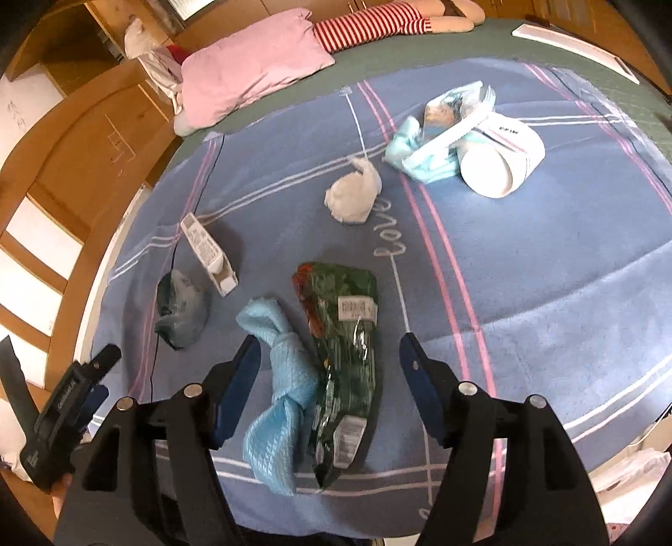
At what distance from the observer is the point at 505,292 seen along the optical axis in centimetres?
14.8

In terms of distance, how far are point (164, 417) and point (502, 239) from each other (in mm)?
225

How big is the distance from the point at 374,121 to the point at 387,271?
0.773 ft

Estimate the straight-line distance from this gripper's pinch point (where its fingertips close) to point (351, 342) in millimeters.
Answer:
16

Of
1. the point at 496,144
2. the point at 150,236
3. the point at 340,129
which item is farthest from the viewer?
the point at 150,236

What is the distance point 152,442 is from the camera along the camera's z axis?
0.055 m

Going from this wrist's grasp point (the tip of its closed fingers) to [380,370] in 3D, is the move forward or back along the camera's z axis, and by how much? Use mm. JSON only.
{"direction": "forward", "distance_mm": 29}

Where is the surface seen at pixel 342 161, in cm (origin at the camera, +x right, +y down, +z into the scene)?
(1.2, -13.1, 28.2)

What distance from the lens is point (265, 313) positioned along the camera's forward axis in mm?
198

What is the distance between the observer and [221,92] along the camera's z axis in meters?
0.583

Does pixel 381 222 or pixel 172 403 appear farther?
pixel 381 222

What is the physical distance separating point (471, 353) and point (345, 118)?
0.350 meters

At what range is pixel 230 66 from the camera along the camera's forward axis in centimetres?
57.3

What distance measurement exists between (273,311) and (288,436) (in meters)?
0.098

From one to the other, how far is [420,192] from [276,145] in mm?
261

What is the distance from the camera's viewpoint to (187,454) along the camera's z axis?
45 mm

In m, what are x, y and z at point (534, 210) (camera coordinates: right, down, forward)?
(0.169, -0.053, 0.164)

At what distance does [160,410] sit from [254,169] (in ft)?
1.186

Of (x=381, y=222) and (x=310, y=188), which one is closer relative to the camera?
(x=381, y=222)

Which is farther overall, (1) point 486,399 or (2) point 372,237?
(2) point 372,237

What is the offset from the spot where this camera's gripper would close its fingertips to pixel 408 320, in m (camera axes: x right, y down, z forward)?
(0.050, -0.005, 0.039)

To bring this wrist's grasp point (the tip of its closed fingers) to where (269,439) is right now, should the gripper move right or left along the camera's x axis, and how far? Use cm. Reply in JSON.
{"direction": "left", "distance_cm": 3.8}

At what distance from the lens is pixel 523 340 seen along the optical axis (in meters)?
0.129

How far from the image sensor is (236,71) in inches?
22.38

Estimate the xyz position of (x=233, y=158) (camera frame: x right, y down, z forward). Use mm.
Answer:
(-181, -210, 416)

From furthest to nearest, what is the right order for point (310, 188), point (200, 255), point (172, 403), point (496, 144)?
point (310, 188)
point (200, 255)
point (496, 144)
point (172, 403)

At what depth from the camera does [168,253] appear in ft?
1.115
